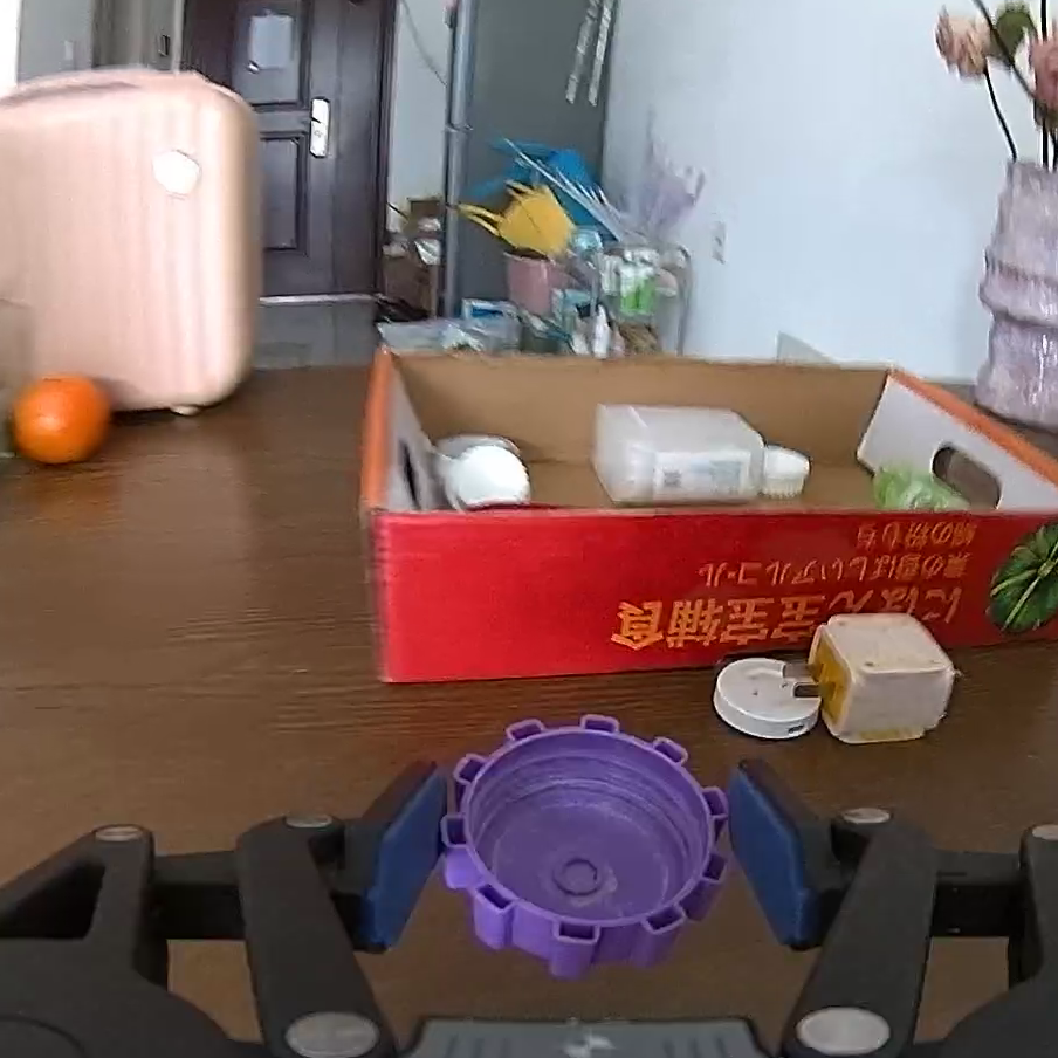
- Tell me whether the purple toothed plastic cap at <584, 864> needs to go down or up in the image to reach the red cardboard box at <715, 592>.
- up
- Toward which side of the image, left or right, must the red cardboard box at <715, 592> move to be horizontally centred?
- left
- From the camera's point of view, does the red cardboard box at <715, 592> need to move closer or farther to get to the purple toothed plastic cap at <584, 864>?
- closer
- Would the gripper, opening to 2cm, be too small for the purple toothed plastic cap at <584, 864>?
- yep
